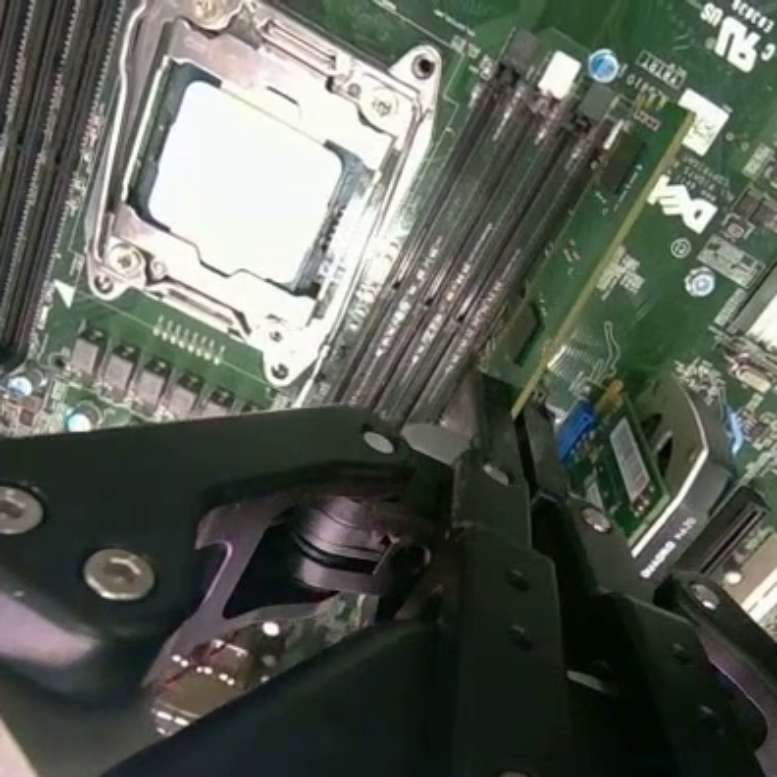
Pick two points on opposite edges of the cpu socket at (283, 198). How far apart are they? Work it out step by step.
True size ≈ 7.8 cm
Opposite edges: (101, 151), (386, 225)
Size in the image = √((386 - 101)² + (225 - 151)²) = 294 px
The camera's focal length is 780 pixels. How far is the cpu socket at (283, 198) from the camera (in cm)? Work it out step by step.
Distance = focal length × true size / size in the image = 780 × 7.8 / 294 = 20.7 cm
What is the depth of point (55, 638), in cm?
6.5
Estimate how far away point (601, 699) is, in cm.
9.1
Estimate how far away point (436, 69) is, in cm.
19.2
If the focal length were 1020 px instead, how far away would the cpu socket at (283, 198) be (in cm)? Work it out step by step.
Distance = focal length × true size / size in the image = 1020 × 7.8 / 294 = 27.1 cm
